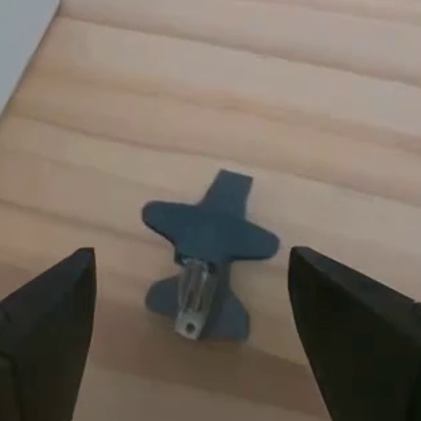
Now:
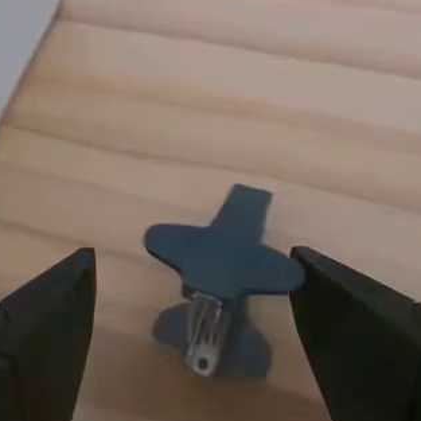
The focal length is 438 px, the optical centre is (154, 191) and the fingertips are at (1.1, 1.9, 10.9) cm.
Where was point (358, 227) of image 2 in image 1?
[332, 211]
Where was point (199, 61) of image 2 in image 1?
[190, 58]
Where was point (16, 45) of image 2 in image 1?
[22, 40]
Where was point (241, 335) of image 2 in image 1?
[225, 303]
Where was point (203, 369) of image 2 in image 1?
[190, 333]
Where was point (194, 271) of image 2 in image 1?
[185, 242]
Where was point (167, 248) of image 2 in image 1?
[162, 222]
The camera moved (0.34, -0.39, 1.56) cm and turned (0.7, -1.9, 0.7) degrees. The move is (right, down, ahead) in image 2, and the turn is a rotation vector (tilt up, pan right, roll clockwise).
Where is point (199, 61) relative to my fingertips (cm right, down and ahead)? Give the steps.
Match in image 1: (190, 58)
Lens distortion: small
Without the rotation = (190, 58) rotated by (-0.7, 1.9, -0.7) degrees = (203, 63)
Disparity in x = 203 - 199 = 4 px, too small to triangulate
Depth: about 17.6 cm
Right of the camera = (x - centre x) * depth / focal length = (199 - 154) * 17.6 / 438 = 1.8 cm
Down from the camera = (y - centre y) * depth / focal length = (61 - 191) * 17.6 / 438 = -5.2 cm
Offset = (right, down, depth) - fingertips = (1.8, -5.2, 17.6) - (1.1, 1.9, 10.9) = (0.7, -7.1, 6.7) cm
Between the fingers? no
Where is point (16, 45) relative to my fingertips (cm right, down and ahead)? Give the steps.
Match in image 1: (22, 40)
Lens distortion: small
Without the rotation = (22, 40) rotated by (-0.7, 1.9, -0.7) degrees = (36, 49)
Disparity in x = 36 - 16 = 20 px
Pixels from centre = 36 - 154 = -118 px
Depth = (focal length * move right - pixels from centre * move ahead) / disparity = (438 * 0.34 - (-118) * 1.56) / 20 = (148.92 - (-184.08)) / 20 = 333 / 20 = 16.6 cm
Right of the camera = (x - centre x) * depth / focal length = (16 - 154) * 16.6 / 438 = -5.2 cm
Down from the camera = (y - centre y) * depth / focal length = (45 - 191) * 16.6 / 438 = -5.5 cm
Offset = (right, down, depth) - fingertips = (-5.2, -5.5, 16.6) - (1.1, 1.9, 10.9) = (-6.3, -7.4, 5.7) cm
Between the fingers? no
